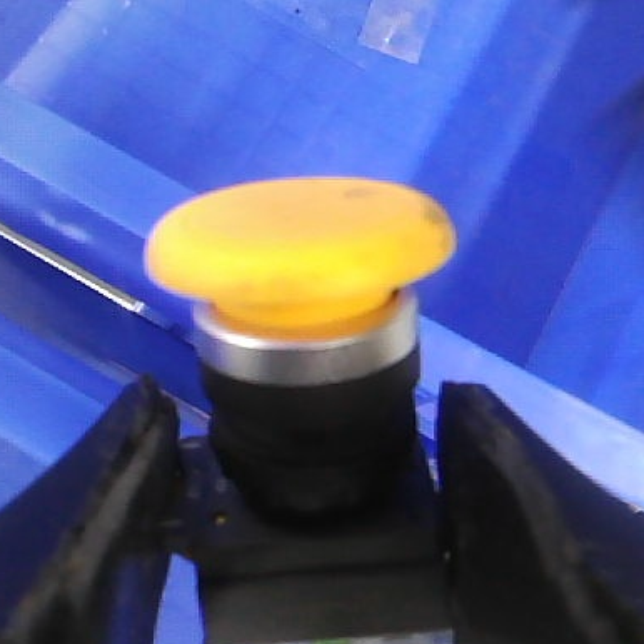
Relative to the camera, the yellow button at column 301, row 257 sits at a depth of 8.4 centimetres.
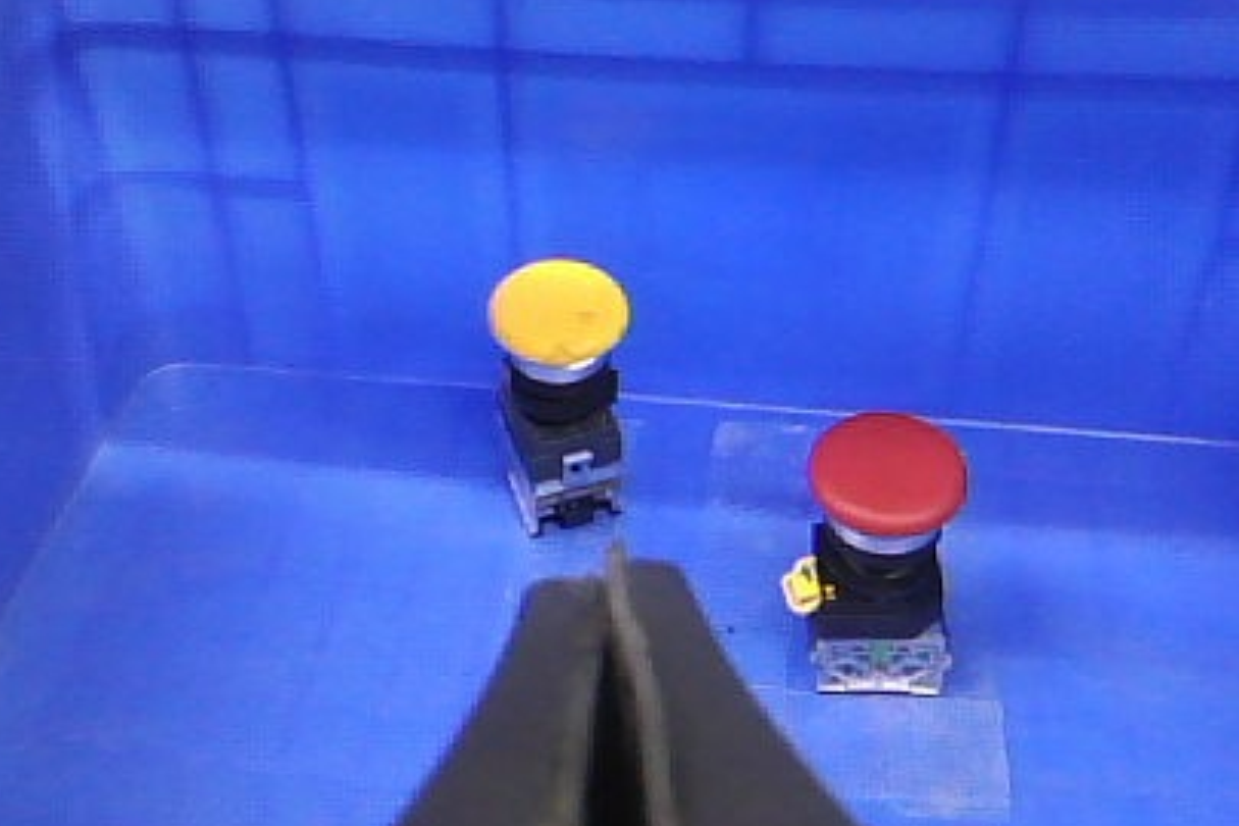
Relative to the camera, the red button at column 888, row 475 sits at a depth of 36.7 centimetres.
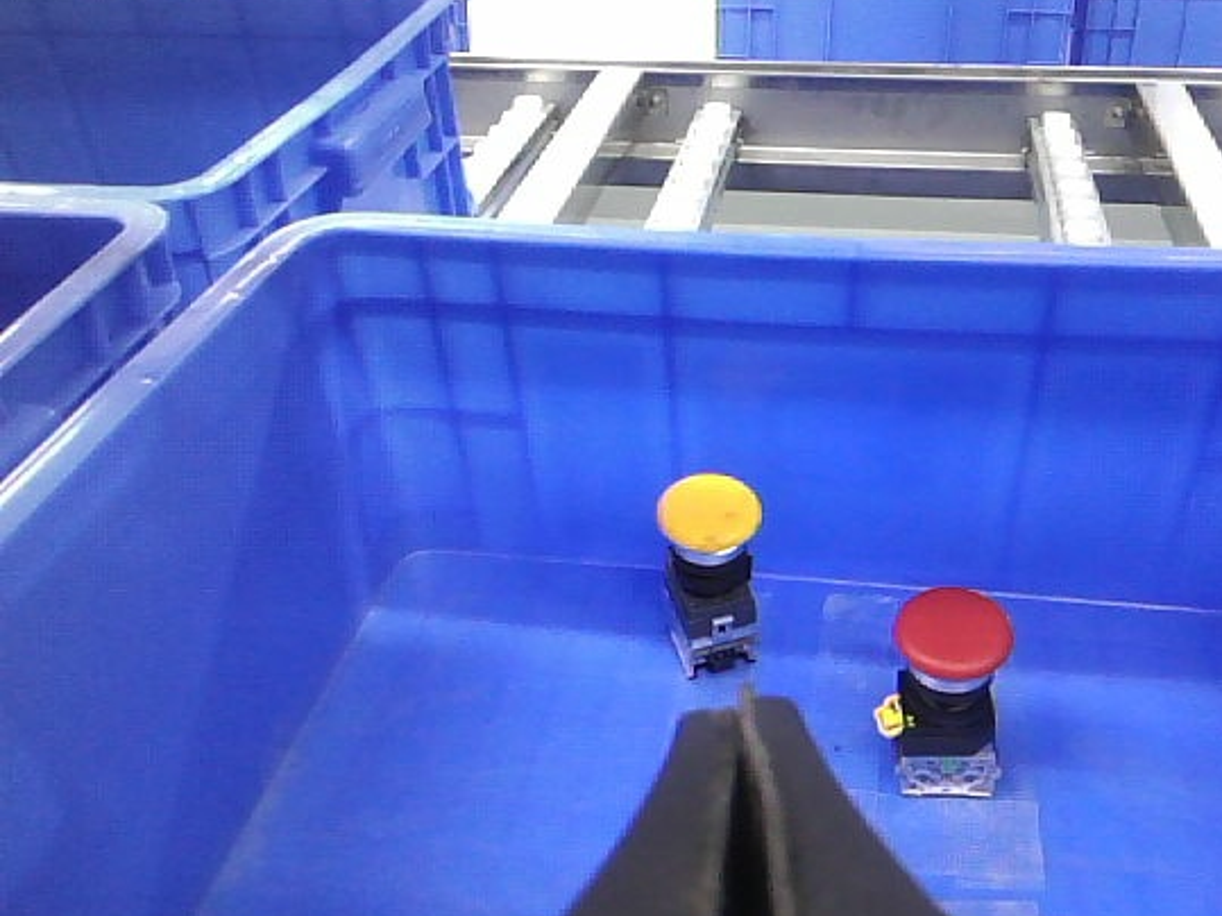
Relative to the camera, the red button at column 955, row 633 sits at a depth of 36.6 centimetres.
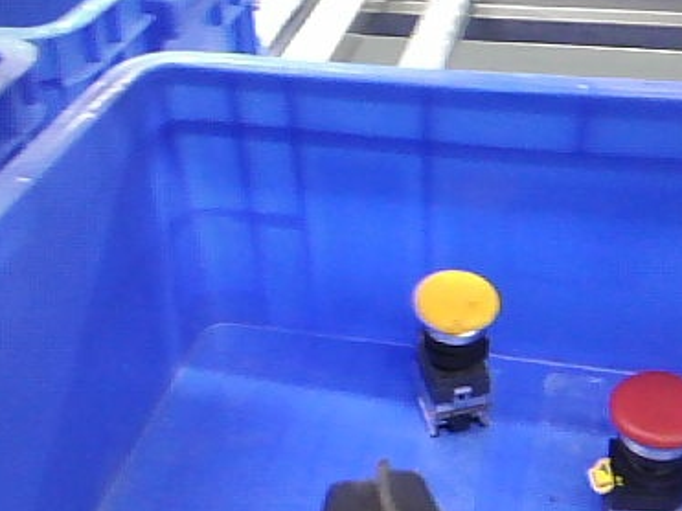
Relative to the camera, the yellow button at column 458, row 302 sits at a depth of 40.9 centimetres.
